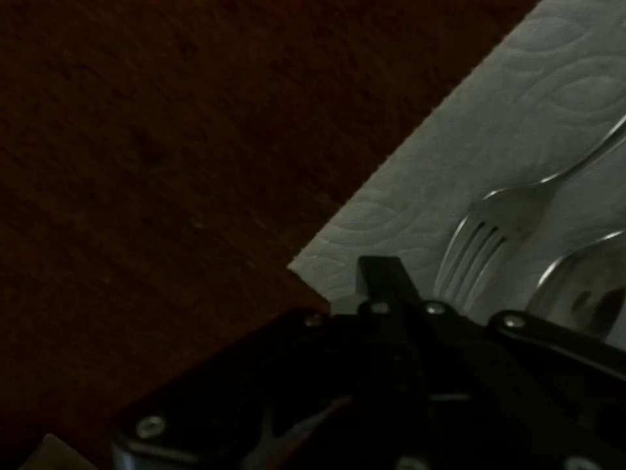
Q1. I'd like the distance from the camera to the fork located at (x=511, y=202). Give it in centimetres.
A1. Roughly 17.4 centimetres.

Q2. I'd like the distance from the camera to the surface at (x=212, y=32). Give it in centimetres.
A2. Roughly 14.3 centimetres.

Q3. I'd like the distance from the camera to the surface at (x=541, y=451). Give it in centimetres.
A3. Roughly 7.4 centimetres.

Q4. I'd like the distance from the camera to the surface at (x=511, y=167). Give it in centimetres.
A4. Roughly 16.9 centimetres.

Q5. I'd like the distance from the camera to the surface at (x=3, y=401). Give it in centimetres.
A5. Roughly 20.4 centimetres.

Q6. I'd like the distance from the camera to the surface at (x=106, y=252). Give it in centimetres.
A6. Roughly 17.5 centimetres.

